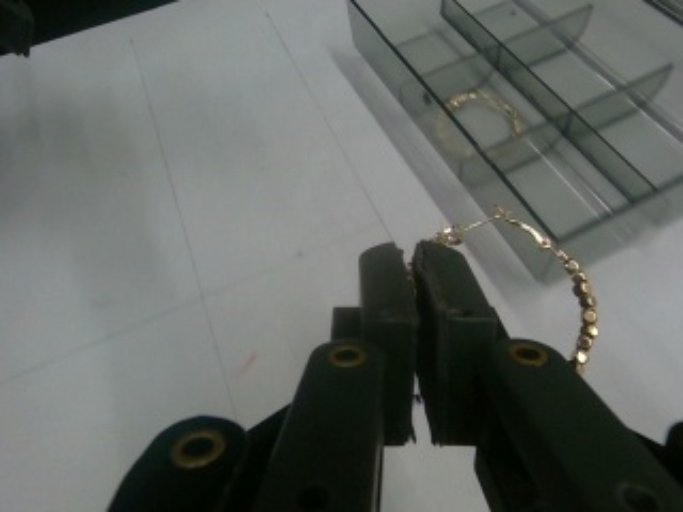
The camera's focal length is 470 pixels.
**Question:** Which object, pixel x=242, y=101 or pixel x=413, y=446, has more distance to the camera?
**Answer:** Pixel x=242, y=101

**Question:** Depth of pixel x=148, y=323 from the viewer? No need to be exact.
**Answer:** 22 cm

**Question:** Distance of the box at x=598, y=118 from the lens? No need to be exact.
**Answer:** 23 cm

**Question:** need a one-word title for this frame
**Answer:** Grasp

**Question:** How far do you reckon pixel x=413, y=446 is from the box at x=598, y=118? No need to be exact.
**Answer:** 18 cm

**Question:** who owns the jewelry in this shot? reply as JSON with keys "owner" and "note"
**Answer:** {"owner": null, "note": "can't tell who owns it from a photo"}

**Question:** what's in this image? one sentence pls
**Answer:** A dark gripper holds a gold beaded hoop over a white surface with faint grid lines, next to a clear divided box with another gold hoop in it.

